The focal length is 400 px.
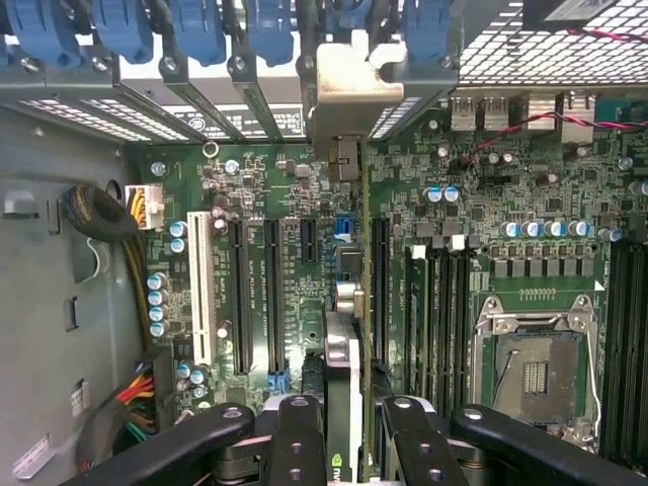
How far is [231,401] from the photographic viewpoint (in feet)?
0.787

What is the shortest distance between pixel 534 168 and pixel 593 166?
0.038 meters

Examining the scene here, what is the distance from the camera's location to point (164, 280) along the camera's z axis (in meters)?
0.229

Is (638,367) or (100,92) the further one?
(638,367)

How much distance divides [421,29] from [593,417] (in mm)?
259

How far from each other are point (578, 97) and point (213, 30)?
184mm

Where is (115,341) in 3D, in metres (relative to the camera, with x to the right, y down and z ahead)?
(-0.109, 0.050, 0.208)

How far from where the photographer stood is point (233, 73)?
0.389 ft

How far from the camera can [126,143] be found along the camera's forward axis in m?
0.214

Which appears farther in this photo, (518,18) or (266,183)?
(266,183)

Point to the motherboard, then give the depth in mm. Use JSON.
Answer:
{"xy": [505, 203], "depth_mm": 232}

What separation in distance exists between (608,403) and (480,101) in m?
0.200

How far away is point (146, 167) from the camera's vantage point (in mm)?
226

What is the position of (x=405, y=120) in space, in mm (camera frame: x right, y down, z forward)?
(36, -55, 172)

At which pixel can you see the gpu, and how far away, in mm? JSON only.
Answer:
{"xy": [345, 371], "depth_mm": 131}

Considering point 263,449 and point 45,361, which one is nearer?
point 263,449

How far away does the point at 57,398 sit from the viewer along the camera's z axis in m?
0.163

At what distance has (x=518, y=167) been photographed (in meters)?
0.230

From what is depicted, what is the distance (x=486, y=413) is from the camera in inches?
3.98
